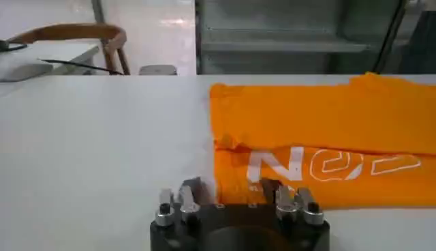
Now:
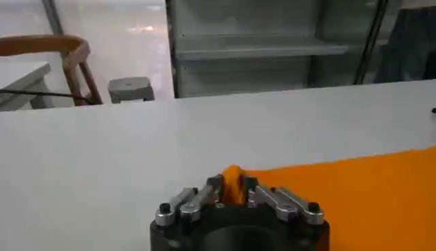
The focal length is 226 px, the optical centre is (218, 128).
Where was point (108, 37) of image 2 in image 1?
[142, 27]
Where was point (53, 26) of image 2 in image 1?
[96, 17]
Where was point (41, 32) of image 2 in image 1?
[86, 21]
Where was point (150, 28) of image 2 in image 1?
[179, 21]
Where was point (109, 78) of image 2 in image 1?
[140, 64]
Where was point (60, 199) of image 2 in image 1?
[117, 124]
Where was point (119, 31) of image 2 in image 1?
[152, 22]
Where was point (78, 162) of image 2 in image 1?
[125, 107]
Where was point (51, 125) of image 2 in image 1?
[105, 86]
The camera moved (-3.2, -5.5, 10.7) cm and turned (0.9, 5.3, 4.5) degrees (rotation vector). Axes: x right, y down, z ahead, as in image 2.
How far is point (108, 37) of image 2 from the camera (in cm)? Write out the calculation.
In image 1: (142, 27)
Lens distortion: small
Corrected for the turn = (142, 27) rotated by (-0.9, -5.3, -4.5) degrees = (111, 35)
Disparity in x = 111 − 108 = 3 px, too small to triangulate
Depth ≈ 147.0 cm
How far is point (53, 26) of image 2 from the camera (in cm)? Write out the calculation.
In image 1: (96, 17)
Lens distortion: small
Corrected for the turn = (96, 17) rotated by (-0.9, -5.3, -4.5) degrees = (60, 26)
Disparity in x = 60 − 53 = 7 px, too small to triangulate
Depth ≈ 139.0 cm
